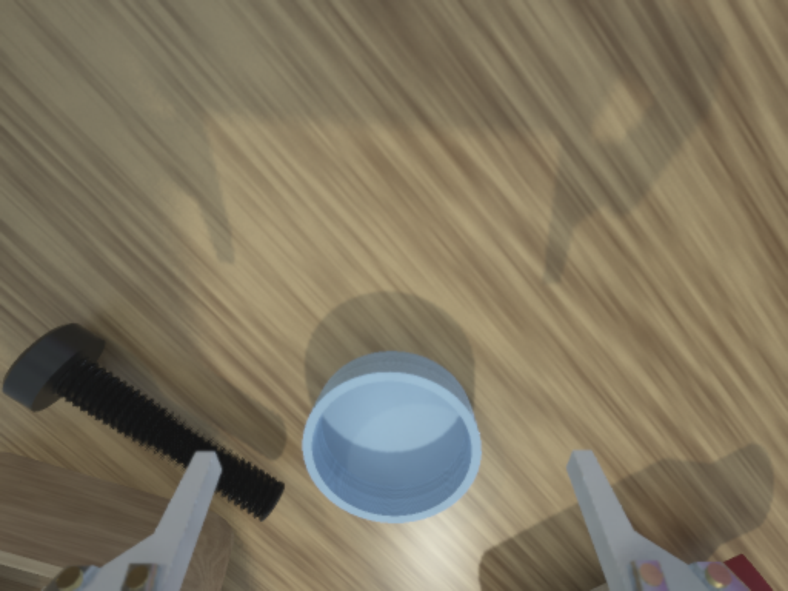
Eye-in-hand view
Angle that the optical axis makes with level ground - 72 deg
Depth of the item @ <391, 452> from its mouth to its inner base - 0.015 m
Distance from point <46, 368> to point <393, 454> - 0.122 m
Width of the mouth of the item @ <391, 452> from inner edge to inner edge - 0.057 m
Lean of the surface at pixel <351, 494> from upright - 2 deg
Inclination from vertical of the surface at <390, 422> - 90 deg
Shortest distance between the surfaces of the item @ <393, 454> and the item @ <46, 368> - 0.014 m
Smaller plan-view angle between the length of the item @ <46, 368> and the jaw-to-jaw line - 38 deg
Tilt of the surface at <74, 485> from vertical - 0 deg
